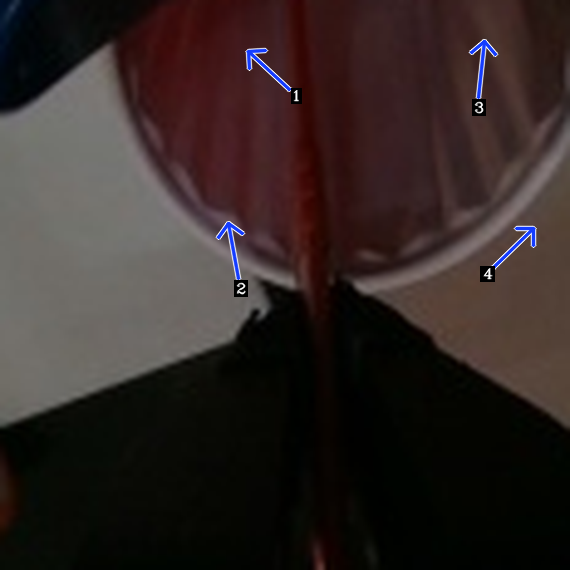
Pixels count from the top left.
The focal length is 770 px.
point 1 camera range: 19 cm
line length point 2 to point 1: 3 cm
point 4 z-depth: 32 cm
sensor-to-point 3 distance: 18 cm
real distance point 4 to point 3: 16 cm
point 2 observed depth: 18 cm
